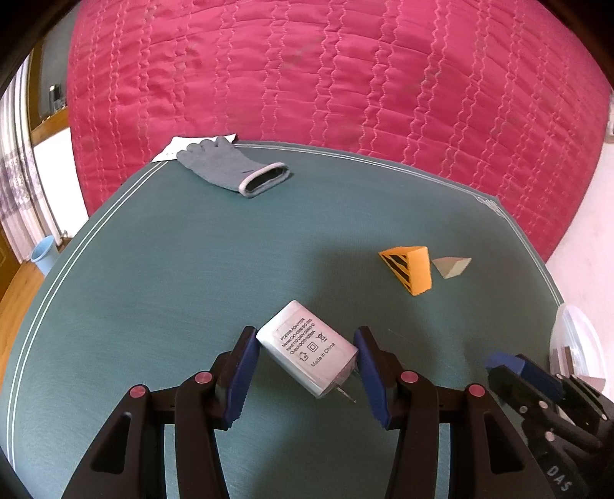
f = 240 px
(1) I want to know how far point (493, 165) is from point (377, 326). [inches]
Solution: 21.4
(2) Where along the depth axis is point (377, 326), counting from the camera (inches)?
Solution: 7.0
(3) distance from camera to point (127, 332) (inches)?
Solution: 5.5
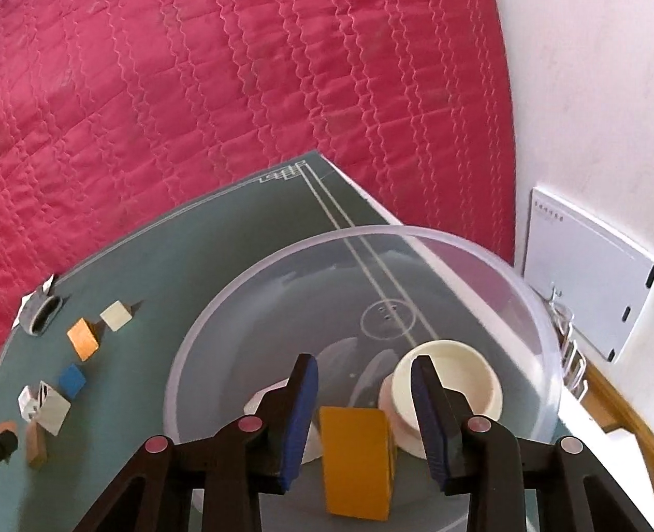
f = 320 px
(4) I want to know how far point (570, 197) is from point (164, 75). [inches]
Solution: 35.0
(5) Where along the depth axis is point (220, 97), counting from the camera (inches)?
Solution: 19.3
(6) distance from camera to point (313, 185) (inches)?
Solution: 17.2
